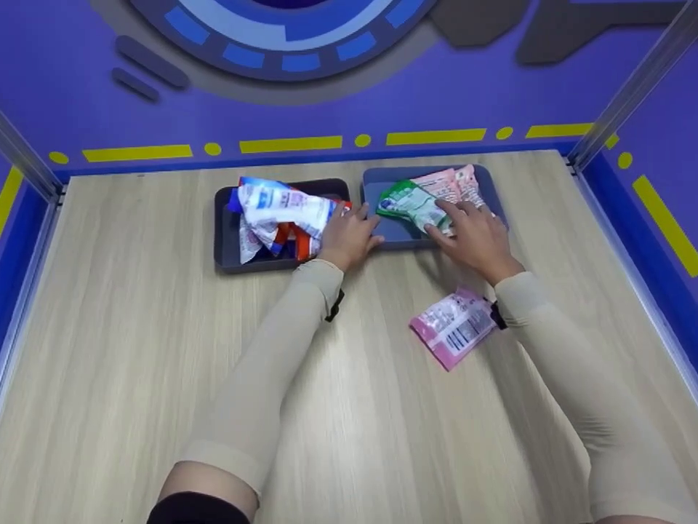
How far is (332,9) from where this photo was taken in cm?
59.3

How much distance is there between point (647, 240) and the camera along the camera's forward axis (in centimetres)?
81.8

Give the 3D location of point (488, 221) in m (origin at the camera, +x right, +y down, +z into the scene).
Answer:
(0.223, -0.066, 0.637)

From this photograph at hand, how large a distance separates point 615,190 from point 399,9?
619mm

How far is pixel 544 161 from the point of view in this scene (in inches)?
35.89

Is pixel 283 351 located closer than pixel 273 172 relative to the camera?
Yes

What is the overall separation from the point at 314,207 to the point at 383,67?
0.933 ft

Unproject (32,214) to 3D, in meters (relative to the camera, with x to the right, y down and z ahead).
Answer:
(-0.666, -0.099, 0.758)

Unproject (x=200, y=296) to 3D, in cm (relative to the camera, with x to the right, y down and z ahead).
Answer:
(-27.2, 6.3, 68.6)

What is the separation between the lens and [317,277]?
0.55 meters

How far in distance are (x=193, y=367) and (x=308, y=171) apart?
47.6 centimetres

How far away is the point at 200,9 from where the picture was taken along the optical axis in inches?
21.93

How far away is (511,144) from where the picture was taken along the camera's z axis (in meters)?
0.90

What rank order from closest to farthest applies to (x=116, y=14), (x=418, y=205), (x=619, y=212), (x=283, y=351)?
1. (x=283, y=351)
2. (x=116, y=14)
3. (x=418, y=205)
4. (x=619, y=212)

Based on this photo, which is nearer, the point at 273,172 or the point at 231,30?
the point at 231,30

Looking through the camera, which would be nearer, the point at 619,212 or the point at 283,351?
the point at 283,351

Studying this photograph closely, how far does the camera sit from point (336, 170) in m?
0.86

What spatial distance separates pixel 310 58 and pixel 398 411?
606mm

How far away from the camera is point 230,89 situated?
68.2 centimetres

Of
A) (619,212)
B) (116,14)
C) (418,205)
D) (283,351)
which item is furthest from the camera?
(619,212)

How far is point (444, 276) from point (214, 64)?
1.833 feet

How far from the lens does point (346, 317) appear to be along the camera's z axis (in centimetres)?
69.1

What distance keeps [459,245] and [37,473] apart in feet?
2.37
